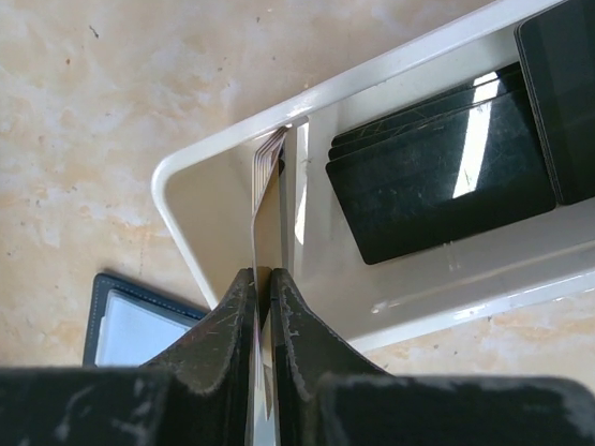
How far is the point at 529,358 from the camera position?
0.775 feet

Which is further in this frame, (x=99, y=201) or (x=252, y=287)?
(x=99, y=201)

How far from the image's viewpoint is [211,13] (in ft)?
0.679

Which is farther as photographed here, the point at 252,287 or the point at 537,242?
the point at 537,242

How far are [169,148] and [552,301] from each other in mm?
201

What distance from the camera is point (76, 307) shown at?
28.3 centimetres

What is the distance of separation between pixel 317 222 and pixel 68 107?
0.145m

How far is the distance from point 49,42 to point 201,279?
0.151m

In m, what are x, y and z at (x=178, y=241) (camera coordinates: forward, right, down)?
(0.175, -0.045, 0.007)

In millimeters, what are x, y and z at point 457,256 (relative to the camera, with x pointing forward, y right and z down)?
(196, 66, 14)

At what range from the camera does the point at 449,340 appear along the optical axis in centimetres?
24.2

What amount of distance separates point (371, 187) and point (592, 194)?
8.8 centimetres

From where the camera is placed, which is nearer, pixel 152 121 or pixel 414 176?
pixel 414 176

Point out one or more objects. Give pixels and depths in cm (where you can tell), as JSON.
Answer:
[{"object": "yellow-gold credit card", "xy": [267, 204]}, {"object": "white tray", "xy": [182, 209], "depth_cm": 17.6}]

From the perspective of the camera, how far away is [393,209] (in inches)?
8.31

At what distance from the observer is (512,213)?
20.1 centimetres

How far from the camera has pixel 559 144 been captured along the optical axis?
180 millimetres

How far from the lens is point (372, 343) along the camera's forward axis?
17.3 centimetres
